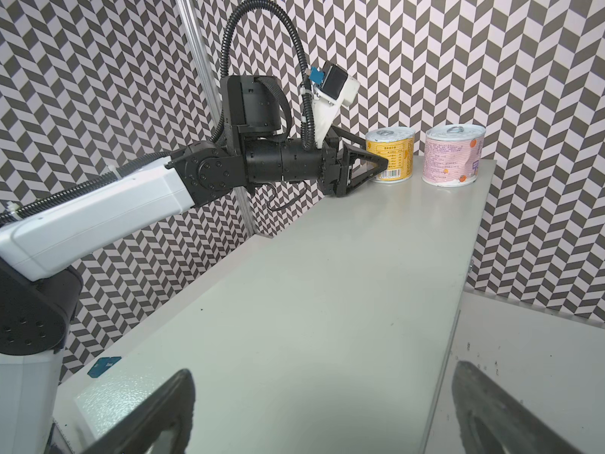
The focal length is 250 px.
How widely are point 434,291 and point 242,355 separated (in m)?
0.156

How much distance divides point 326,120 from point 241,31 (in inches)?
21.50

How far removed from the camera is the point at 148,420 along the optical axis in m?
0.071

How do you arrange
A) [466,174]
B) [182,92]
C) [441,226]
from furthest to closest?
[182,92]
[466,174]
[441,226]

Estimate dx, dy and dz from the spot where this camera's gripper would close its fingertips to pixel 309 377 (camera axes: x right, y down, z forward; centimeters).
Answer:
(0.3, 3.7, 6.8)

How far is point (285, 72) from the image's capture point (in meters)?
0.666

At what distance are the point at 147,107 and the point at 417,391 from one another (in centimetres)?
83.9

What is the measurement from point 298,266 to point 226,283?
0.240 feet

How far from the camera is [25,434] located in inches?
10.25

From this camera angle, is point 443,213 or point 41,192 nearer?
point 443,213

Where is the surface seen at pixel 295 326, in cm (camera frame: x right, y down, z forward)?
(-0.5, 7.4, 19.5)

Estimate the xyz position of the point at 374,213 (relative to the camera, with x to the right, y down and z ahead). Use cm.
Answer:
(9.2, -1.4, 31.5)

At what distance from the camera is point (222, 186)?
319 millimetres

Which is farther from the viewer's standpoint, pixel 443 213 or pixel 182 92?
pixel 182 92

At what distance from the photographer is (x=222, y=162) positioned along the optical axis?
0.307 meters

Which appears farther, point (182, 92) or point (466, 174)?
point (182, 92)

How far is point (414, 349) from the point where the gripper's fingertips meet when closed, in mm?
104

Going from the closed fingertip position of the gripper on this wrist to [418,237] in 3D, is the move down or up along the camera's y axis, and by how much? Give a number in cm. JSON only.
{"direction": "up", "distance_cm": 4.4}

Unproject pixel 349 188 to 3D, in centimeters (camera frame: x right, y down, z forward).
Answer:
(7.2, -5.3, 38.0)

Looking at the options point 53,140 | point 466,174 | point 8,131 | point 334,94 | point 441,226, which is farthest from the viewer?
point 53,140

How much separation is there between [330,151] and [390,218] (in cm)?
11.2

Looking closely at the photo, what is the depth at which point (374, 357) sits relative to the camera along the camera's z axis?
16.4 cm

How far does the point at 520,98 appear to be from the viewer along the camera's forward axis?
43.3 centimetres

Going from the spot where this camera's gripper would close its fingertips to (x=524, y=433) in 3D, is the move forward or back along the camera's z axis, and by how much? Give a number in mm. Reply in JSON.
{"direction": "back", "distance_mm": 38}

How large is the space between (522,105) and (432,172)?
26.1 cm

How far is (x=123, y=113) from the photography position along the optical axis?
2.179 feet

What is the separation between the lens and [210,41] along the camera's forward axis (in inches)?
29.81
